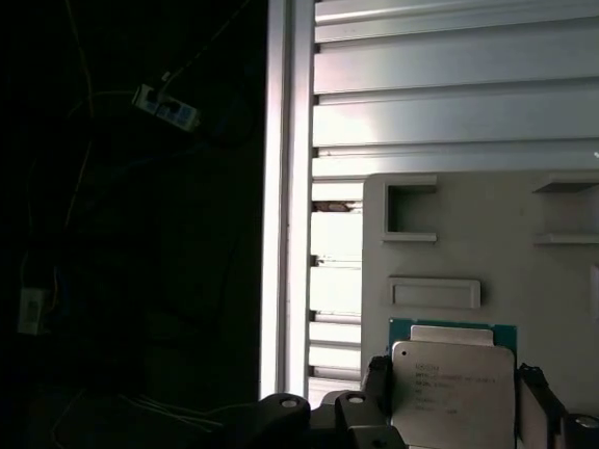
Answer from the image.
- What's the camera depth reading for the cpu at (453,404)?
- 14.5 centimetres
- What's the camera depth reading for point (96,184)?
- 130.1 centimetres
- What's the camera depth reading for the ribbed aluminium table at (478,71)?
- 27.6 centimetres
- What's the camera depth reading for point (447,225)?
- 27.0 centimetres
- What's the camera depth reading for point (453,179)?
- 27.1 centimetres
